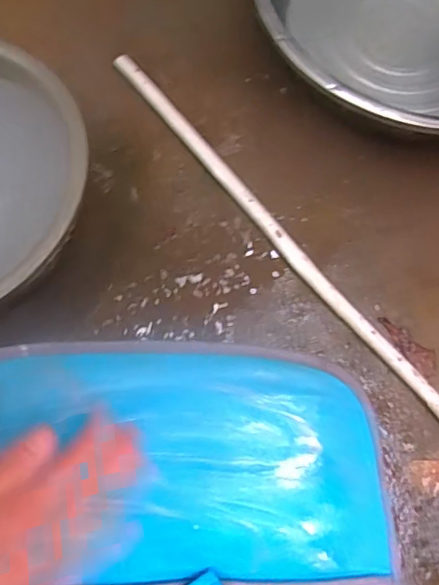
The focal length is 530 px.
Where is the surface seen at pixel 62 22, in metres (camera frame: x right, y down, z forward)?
(-0.347, -0.603, 1.107)

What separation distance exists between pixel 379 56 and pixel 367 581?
927mm

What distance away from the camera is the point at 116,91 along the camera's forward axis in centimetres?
100.2

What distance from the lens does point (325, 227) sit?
0.964m

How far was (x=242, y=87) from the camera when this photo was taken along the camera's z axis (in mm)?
1050

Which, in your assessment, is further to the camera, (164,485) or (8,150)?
(8,150)

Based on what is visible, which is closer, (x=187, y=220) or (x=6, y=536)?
(x=6, y=536)

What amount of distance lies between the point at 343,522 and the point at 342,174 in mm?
713

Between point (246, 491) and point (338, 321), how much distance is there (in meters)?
0.552

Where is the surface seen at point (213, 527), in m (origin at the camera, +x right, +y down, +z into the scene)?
(-0.005, 0.163, 0.396)

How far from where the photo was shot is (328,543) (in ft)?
1.290

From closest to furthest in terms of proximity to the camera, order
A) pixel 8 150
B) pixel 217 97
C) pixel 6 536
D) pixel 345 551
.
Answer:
1. pixel 6 536
2. pixel 345 551
3. pixel 8 150
4. pixel 217 97

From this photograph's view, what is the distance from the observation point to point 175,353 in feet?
1.327

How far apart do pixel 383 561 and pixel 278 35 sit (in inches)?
30.74

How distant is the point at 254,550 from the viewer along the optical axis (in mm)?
396

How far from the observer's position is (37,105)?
2.830 feet

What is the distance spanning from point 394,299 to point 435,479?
0.285 m

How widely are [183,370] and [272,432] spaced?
8.0 cm

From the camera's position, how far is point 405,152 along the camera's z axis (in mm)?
979

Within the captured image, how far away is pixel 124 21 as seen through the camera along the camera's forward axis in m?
1.108

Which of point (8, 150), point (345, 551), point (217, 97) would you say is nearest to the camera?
point (345, 551)

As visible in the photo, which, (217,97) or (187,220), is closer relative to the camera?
(187,220)

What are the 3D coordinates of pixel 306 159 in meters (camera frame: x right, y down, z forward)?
(0.169, -0.261, 1.003)
